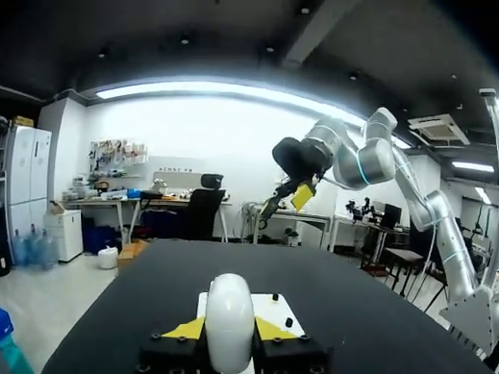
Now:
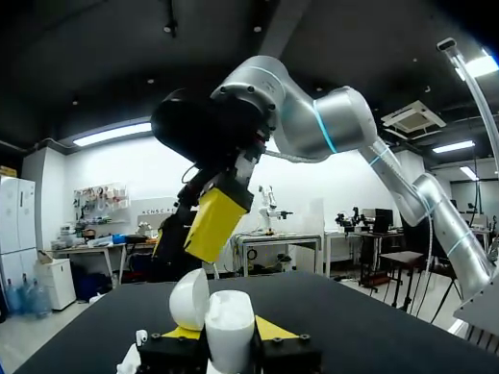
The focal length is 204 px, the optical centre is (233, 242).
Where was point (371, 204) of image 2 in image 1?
[382, 198]
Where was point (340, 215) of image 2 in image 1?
[351, 203]
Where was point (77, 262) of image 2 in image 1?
[87, 214]
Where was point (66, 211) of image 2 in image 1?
[81, 162]
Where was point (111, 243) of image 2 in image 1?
[125, 197]
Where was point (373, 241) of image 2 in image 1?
[378, 234]
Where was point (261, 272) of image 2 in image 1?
[268, 242]
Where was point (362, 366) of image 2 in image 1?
[374, 325]
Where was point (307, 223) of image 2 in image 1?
[319, 203]
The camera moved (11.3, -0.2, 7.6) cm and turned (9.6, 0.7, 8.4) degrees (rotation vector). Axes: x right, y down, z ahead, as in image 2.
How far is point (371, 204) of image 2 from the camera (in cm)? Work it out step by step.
Same point in image 1: (382, 198)
Lens distortion: too large to triangulate
Estimated depth ≈ 334.9 cm
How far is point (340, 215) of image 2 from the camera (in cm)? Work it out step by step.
Same point in image 1: (351, 203)
Lens distortion: too large to triangulate
Estimated depth ≈ 277.7 cm
